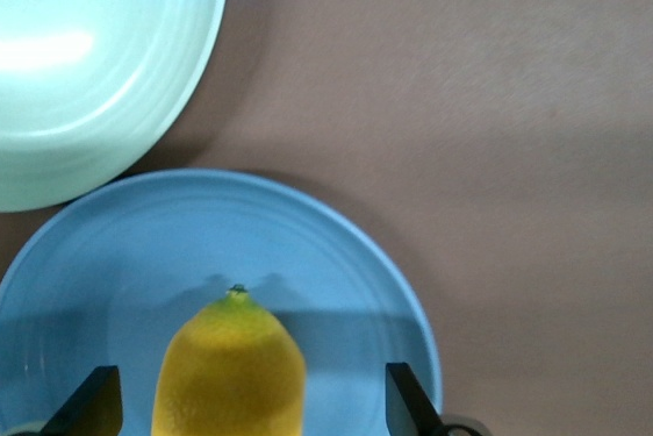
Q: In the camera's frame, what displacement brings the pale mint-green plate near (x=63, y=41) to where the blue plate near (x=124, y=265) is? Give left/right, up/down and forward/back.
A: 0.8 inches to the right, 3.7 inches down, 0.6 inches forward
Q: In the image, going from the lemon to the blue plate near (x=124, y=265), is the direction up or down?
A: up
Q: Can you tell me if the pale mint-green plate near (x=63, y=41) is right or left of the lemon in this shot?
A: left
